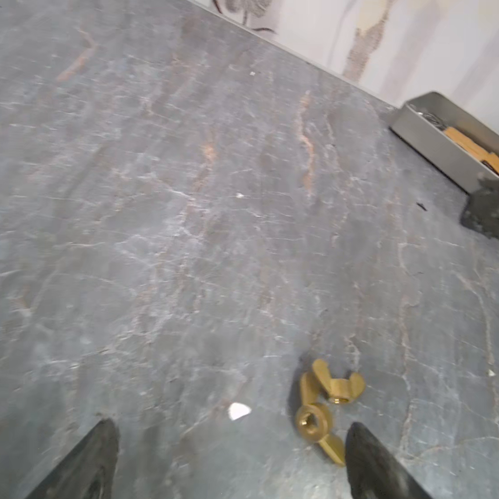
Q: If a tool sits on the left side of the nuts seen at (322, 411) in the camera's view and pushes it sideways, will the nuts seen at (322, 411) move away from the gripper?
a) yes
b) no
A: a) yes
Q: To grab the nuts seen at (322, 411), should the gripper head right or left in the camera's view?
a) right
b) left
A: a) right
